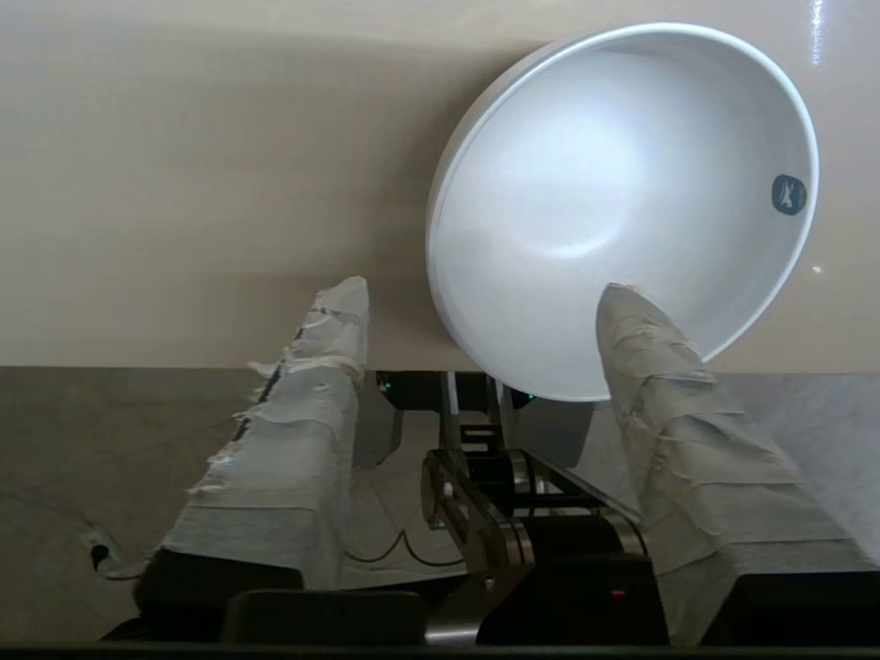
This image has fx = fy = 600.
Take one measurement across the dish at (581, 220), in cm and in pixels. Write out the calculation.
Real size ≈ 11.1 cm
Endpoints: (429, 280), (813, 130)
Size in pixels = √((813 - 429)² + (280 - 130)²) = 412 px
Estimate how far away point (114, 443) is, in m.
1.351
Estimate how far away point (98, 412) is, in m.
1.297
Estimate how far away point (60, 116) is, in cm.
18.5
